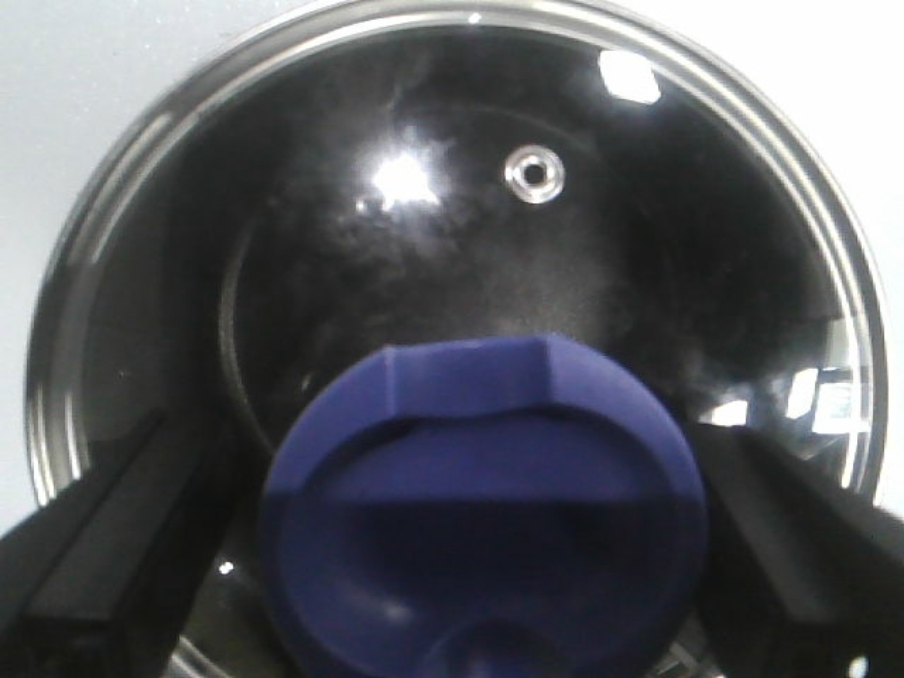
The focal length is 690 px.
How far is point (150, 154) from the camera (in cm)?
13.4
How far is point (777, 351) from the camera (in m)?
0.160
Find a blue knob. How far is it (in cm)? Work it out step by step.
Pixel: (480, 514)
Opposite edges: (262, 507), (705, 507)
Apparent size = 705 − 262 = 443 px
Real size ≈ 5.3 cm
Distance = focal length × real size / apparent size = 690 × 5.3 / 443 = 8.3 cm
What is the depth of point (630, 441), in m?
0.083
